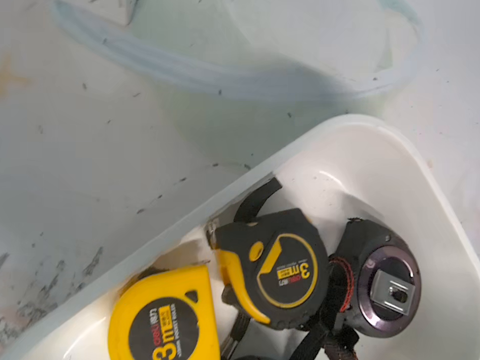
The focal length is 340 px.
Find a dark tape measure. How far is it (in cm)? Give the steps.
Pixel: (272, 253)
Edges: (234, 220), (311, 315)
Size in pixels = sqrt((311 - 234)^2 + (315 - 220)^2) = 122 px
True size: about 6.8 cm
Distance from the camera = focal length * true size / size in pixels = 340 * 6.8 / 122 = 19.0 cm
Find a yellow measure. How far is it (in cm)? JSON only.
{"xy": [163, 338], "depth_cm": 17.6}
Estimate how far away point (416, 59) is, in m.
0.290
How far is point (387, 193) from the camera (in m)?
0.229
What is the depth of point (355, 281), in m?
0.213
